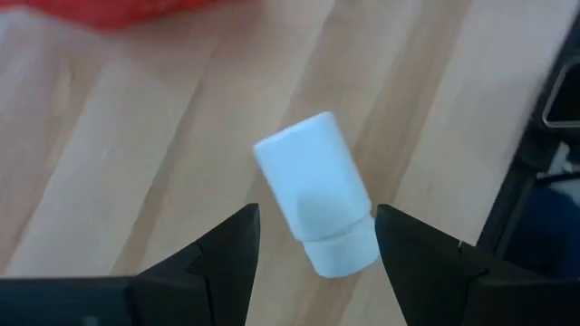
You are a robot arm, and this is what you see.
Tell me whether the spot at pixel 330,267 is closer to the camera than the spot at pixel 182,281. Write 1 for yes and 0 for no. -> 0
Which one is closer up, the spot at pixel 341,91 or the spot at pixel 318,252? -> The spot at pixel 318,252.
How far is the spot at pixel 178,229 from where the picture was taken? Give it in centimetres. -> 14.9 cm.
Hey, which is nearer the camera, the spot at pixel 386,57 or the spot at pixel 149,40? -> The spot at pixel 149,40.
